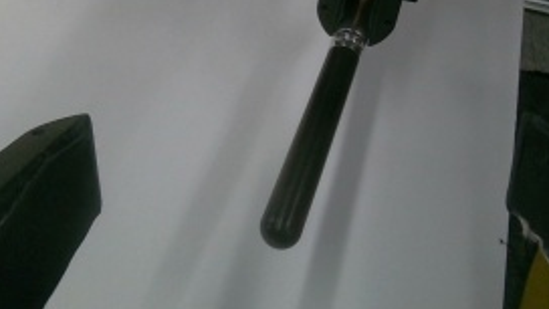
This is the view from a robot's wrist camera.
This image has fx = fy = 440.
**Question:** Looking at the picture, what's the actual width of the black handle? In meters, please. Roughly is fine. Leave out the unit.
**Answer:** 0.01

